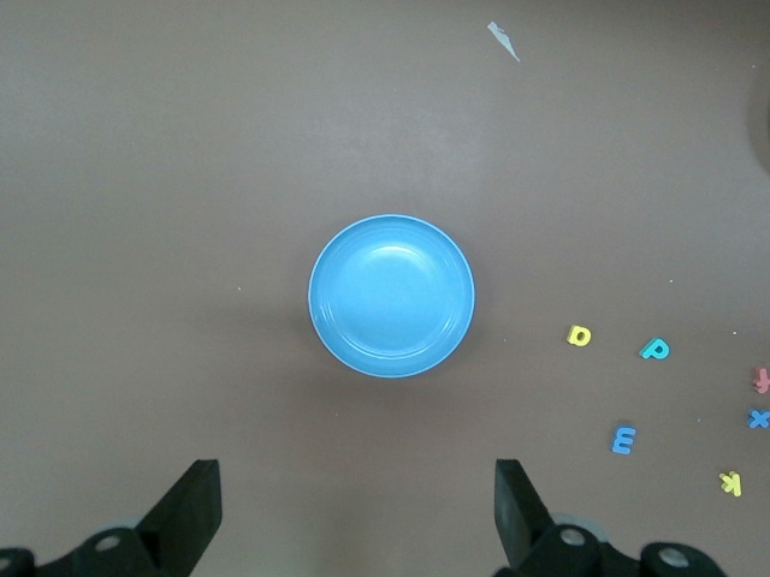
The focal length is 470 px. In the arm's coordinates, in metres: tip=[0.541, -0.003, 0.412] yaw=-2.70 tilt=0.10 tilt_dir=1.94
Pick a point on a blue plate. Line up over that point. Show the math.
Blue plate: pixel (391, 297)
Where the gripper would land: (382, 282)
Error right in the image ≈ 0.010 m
Error up in the image ≈ -0.019 m
Image right, in the arm's axes = (cos(yaw), sin(yaw)) = (cos(-2.70), sin(-2.70)) = (-0.904, -0.427)
Image up, in the arm's axes = (-sin(yaw), cos(yaw)) = (0.427, -0.904)
Move = error right × image right + error up × image up = 0.010 × (-0.904, -0.427) + (-0.019) × (0.427, -0.904) = (-0.017, 0.013) m
Target = tip + move = (0.541, -0.003) + (-0.017, 0.013) = (0.524, 0.010) m
Length of the move = √((-0.017)² + 0.013²) = 0.021 m
Lined up to begin with (within 0.02 m)? 0.021 ≥ 0.02, so no
